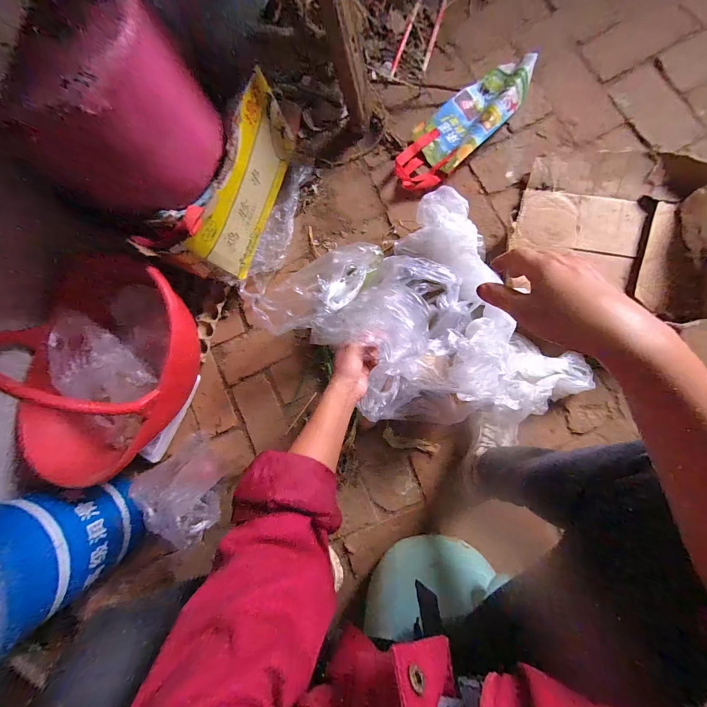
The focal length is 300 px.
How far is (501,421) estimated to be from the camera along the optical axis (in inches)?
25.40

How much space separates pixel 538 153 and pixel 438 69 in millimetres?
361

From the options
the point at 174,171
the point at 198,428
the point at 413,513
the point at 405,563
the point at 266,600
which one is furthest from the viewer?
the point at 198,428

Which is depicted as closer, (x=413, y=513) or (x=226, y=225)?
(x=226, y=225)

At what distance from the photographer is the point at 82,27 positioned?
0.34m

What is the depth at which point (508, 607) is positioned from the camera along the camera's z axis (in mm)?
386

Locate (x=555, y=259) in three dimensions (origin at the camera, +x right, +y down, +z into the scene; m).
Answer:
(0.168, -0.078, 0.248)

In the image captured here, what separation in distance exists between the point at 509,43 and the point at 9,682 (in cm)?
181.6

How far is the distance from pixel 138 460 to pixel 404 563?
0.73 m

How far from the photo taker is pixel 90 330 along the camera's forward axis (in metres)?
0.70

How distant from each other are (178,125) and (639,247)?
0.96 metres

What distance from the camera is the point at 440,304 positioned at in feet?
2.27

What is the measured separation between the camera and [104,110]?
0.40 metres

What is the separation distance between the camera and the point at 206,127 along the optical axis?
53.6cm

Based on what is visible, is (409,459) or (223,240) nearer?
(223,240)

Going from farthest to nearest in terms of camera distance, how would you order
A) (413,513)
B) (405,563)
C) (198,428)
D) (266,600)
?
(198,428)
(413,513)
(405,563)
(266,600)

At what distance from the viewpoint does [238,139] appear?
1.893 feet

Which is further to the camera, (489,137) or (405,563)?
(489,137)

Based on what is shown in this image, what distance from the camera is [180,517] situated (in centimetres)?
58.4

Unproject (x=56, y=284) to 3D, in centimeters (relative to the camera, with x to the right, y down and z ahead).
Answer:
(-63.1, -14.7, 63.6)

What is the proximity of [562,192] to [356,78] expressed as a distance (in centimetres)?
55.3

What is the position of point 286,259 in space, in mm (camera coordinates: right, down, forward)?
(-184, -257, 820)

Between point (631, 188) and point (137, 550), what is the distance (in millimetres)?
1519
